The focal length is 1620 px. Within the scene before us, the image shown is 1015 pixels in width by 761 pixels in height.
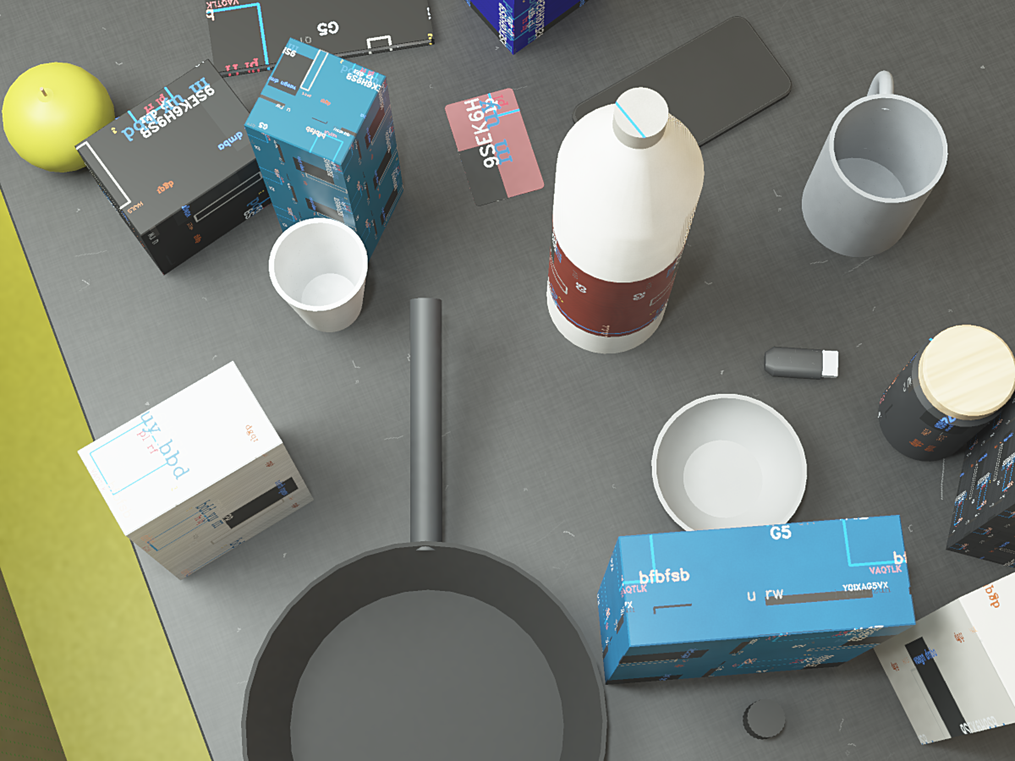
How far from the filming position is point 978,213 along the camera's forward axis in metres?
1.207

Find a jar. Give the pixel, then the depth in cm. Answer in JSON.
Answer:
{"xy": [947, 392], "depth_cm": 103.9}

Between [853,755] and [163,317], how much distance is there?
1.898ft

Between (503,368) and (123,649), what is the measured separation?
1.028 meters

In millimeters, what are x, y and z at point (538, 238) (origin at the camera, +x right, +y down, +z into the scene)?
(23, -106, 1201)

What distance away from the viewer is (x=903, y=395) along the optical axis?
1.085 m

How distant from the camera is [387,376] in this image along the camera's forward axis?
1.171 metres

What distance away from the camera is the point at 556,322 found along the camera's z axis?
1.175 metres

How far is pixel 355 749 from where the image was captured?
1.094m

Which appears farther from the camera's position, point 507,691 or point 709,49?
point 709,49

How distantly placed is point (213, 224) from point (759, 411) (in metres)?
0.415

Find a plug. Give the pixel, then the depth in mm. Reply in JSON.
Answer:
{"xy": [801, 363], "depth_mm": 1161}

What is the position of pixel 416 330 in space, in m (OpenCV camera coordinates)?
(-0.062, -0.035, 1.108)

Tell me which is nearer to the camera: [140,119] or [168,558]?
[168,558]

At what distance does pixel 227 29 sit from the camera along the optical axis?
4.058ft

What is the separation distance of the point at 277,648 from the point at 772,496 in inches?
14.11

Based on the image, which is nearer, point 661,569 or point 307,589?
point 661,569

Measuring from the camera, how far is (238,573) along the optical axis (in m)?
1.131

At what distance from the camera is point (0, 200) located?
218.3 cm
